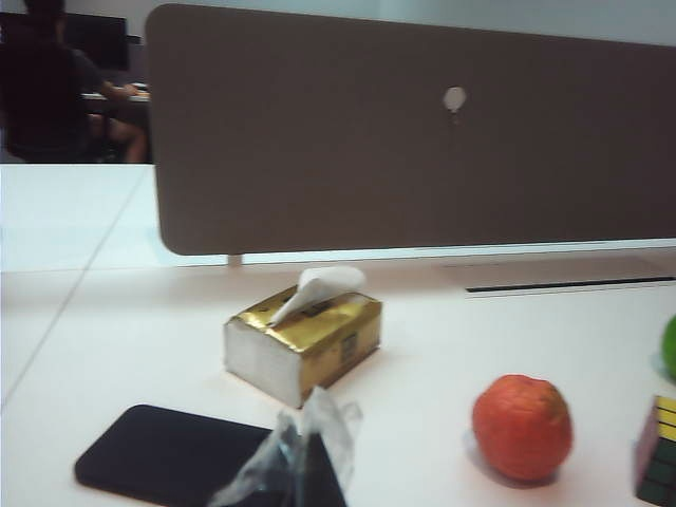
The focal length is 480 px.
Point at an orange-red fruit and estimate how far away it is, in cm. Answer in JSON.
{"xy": [523, 428], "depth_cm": 34.2}
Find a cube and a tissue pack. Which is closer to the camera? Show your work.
Cube: pixel (660, 449), depth ≈ 34.0 cm
Tissue pack: pixel (303, 342), depth ≈ 42.3 cm
Depths: 34.0 < 42.3
Closer: cube
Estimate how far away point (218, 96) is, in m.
0.616
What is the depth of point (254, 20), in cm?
59.2
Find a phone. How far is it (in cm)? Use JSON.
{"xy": [170, 457], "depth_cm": 35.9}
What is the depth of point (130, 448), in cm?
36.4
